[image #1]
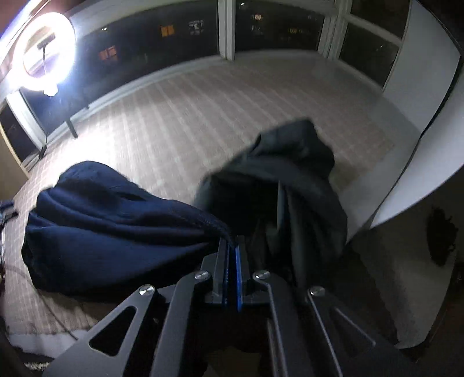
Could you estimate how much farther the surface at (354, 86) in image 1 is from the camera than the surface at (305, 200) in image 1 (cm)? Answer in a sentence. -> How much farther the surface at (354, 86) in image 1 is than the surface at (305, 200) in image 1 from the camera: 35.7 centimetres.
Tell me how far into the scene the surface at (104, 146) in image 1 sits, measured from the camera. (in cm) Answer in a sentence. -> Relative to the camera, the surface at (104, 146) in image 1 sits at a depth of 36.5 centimetres.
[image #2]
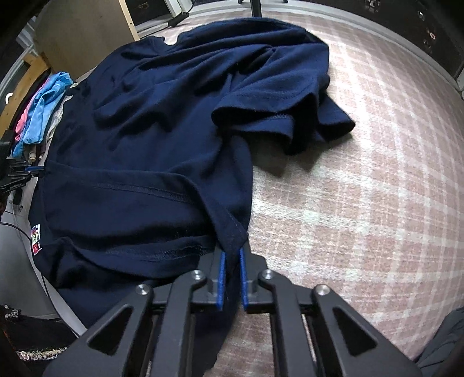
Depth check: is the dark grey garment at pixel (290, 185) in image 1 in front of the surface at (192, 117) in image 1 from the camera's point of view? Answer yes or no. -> yes
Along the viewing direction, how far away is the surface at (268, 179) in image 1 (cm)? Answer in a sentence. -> Seen from the camera, the surface at (268, 179) in image 1 lies at a depth of 19.0 centimetres.
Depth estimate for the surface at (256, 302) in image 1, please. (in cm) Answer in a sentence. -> Relative to the camera, the surface at (256, 302) in image 1 sits at a depth of 6.2 centimetres.
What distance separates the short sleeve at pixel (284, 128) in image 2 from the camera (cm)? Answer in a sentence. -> The distance from the camera to the short sleeve at pixel (284, 128) in image 2 is 10.3 centimetres.
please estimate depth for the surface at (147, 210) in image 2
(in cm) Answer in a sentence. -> Relative to the camera, the surface at (147, 210) in image 2 sits at a depth of 12.1 centimetres.
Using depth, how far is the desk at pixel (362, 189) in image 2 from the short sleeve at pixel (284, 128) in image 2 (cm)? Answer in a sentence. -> In the real scene, the desk at pixel (362, 189) in image 2 and the short sleeve at pixel (284, 128) in image 2 are separated by 7.7 centimetres, point to point.
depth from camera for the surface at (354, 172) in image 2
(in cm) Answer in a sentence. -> The estimated depth of the surface at (354, 172) in image 2 from the camera is 11.4 centimetres.
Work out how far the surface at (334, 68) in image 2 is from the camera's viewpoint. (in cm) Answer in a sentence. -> The surface at (334, 68) in image 2 has a depth from the camera of 14.2 centimetres.
